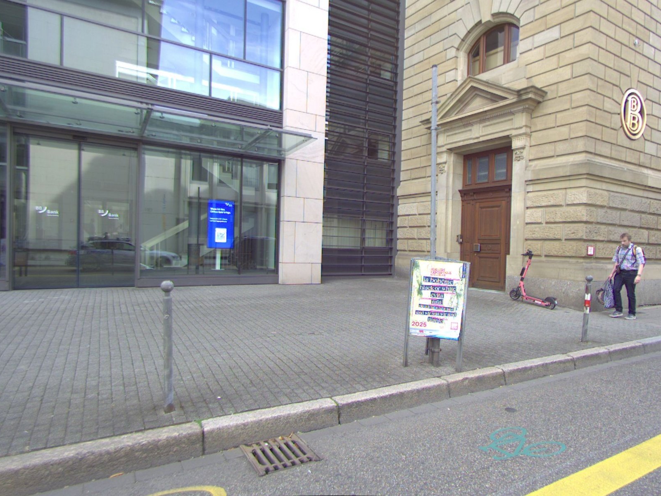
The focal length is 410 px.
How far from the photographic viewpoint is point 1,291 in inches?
320

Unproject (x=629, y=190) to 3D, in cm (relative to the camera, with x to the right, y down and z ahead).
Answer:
(770, -141, 1034)

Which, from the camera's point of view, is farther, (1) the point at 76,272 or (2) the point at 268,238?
(2) the point at 268,238

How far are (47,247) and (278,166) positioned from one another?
63.9ft

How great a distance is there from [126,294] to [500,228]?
9.89 metres

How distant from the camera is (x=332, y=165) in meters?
13.2

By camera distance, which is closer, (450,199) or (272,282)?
(272,282)

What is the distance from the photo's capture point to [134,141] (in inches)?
381

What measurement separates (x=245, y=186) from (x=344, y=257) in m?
20.0

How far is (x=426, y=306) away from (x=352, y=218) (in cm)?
976

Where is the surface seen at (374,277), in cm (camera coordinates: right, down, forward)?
(140, 92, 1297)

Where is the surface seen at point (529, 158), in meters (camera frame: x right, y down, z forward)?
(5.07, -2.19, 10.27)

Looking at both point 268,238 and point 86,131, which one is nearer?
point 86,131

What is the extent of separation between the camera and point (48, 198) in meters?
23.6

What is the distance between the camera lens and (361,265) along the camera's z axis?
13.8m

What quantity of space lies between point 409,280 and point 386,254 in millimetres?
9608

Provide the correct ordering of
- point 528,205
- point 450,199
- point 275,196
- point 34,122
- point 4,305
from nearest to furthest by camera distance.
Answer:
point 4,305 < point 34,122 < point 528,205 < point 275,196 < point 450,199

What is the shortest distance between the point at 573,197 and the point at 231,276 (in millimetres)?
8578

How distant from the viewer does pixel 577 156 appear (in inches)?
366

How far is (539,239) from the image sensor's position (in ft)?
32.8

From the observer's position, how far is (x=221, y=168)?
36119 millimetres

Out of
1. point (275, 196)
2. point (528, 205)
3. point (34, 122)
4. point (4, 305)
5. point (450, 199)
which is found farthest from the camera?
point (450, 199)

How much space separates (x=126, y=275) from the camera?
9778 mm
